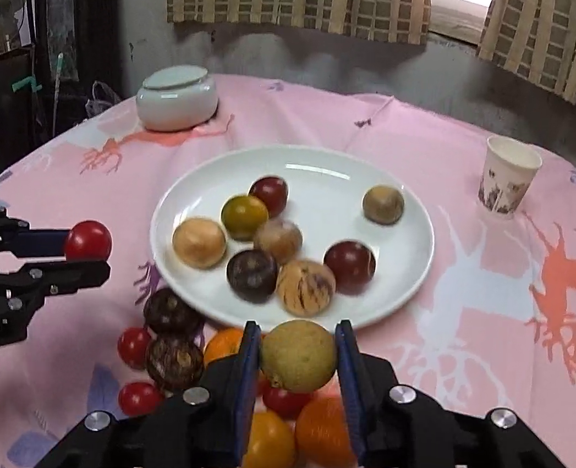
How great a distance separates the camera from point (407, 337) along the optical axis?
0.788 feet

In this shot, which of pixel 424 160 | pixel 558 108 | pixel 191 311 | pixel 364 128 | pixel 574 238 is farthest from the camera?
pixel 558 108

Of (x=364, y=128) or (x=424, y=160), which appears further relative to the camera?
(x=364, y=128)

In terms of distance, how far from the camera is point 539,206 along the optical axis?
1.211 ft

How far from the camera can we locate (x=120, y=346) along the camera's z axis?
8.26 inches

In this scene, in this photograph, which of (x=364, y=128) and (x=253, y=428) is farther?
(x=364, y=128)

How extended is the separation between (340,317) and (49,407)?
0.777 feet

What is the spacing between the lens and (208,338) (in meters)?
0.24

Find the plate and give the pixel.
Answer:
(404, 288)

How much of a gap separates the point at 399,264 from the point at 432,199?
0.428ft

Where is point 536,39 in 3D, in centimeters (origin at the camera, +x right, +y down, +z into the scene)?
(61.0, -49.4, 56.7)

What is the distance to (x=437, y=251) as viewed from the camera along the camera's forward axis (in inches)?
12.21

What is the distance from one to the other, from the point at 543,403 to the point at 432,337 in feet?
0.37

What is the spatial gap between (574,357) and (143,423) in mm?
318

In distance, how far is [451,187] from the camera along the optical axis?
1.278 ft

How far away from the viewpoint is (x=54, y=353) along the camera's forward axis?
0.22 meters

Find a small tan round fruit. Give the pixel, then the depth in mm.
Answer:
[298,356], 102 mm

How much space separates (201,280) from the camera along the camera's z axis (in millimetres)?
270

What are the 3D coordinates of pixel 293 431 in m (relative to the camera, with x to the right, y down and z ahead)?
(0.002, 0.120, 0.181)
